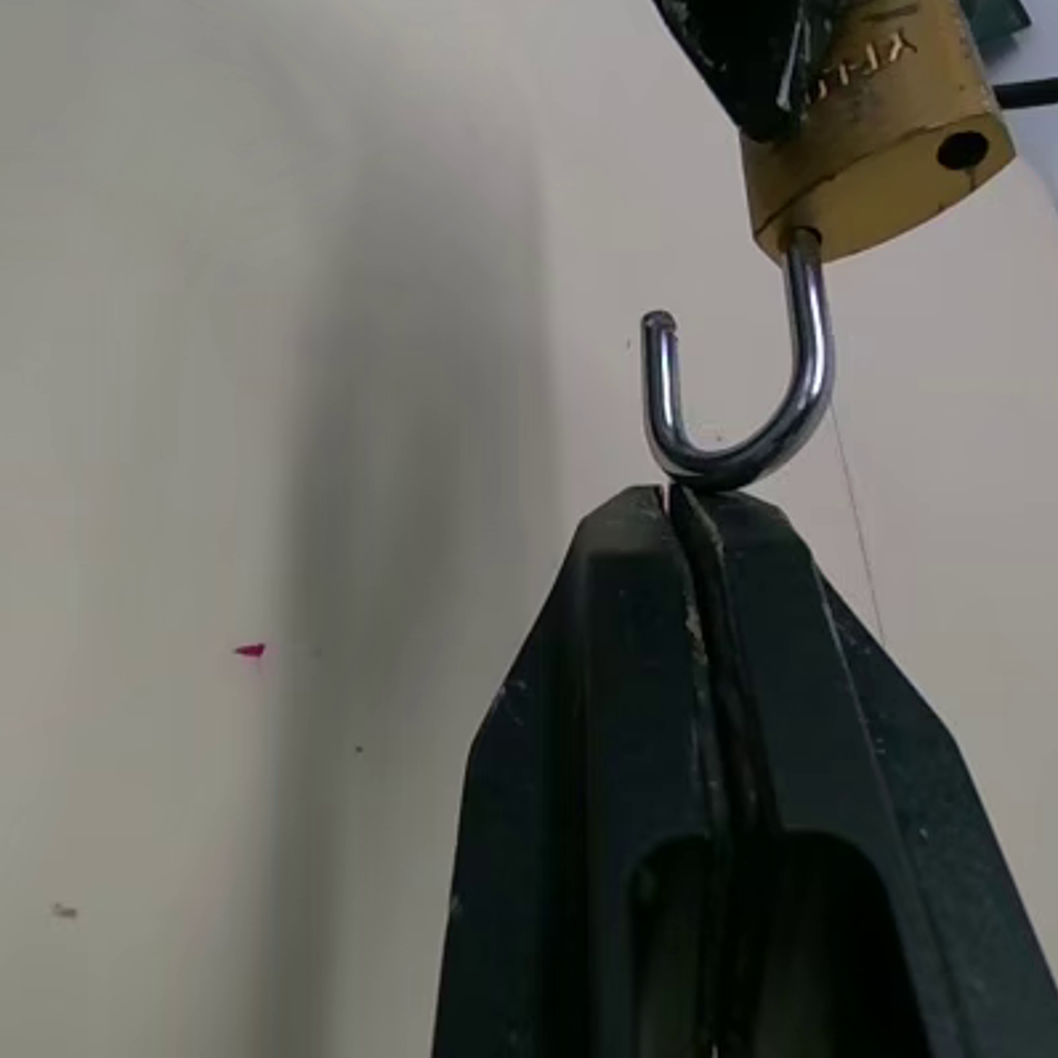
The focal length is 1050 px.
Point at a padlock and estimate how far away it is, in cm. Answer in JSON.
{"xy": [878, 139], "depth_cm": 10.1}
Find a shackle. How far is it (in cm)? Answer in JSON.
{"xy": [812, 354], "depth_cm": 9.7}
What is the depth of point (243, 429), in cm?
21.2
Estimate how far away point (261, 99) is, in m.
0.270
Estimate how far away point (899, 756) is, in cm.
6.4
